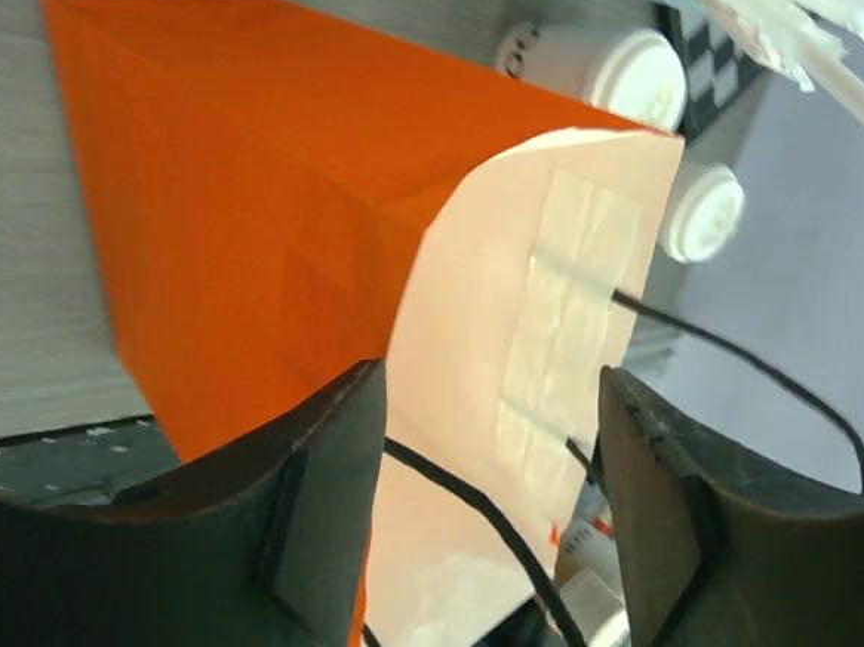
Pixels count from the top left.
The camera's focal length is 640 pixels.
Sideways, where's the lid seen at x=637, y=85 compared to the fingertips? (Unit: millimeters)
Right 91 millimeters.
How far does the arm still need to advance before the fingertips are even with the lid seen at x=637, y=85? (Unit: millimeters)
285 millimeters.
